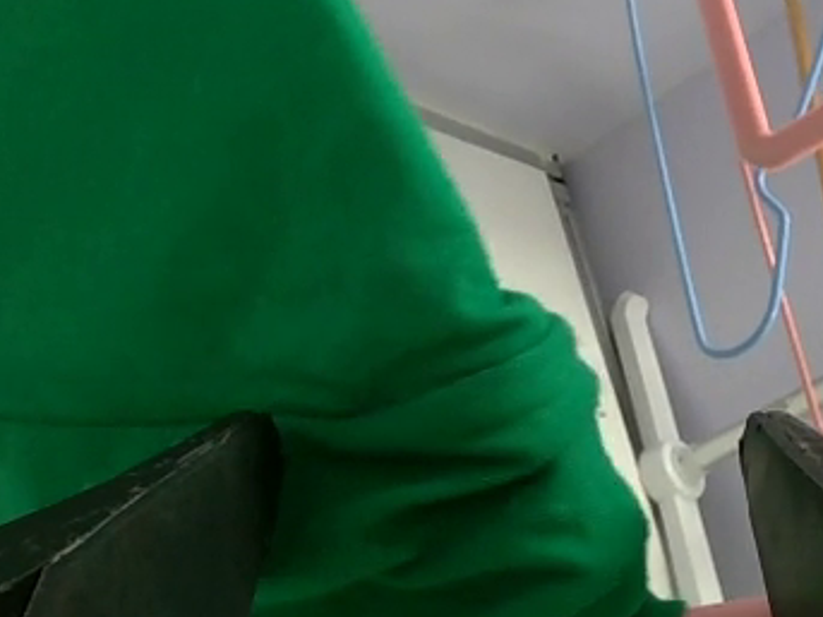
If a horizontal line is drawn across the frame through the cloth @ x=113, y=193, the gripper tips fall below it.
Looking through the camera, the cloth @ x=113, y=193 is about 142 mm away.
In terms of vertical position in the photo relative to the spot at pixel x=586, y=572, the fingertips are further up.
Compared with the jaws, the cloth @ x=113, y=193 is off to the left.
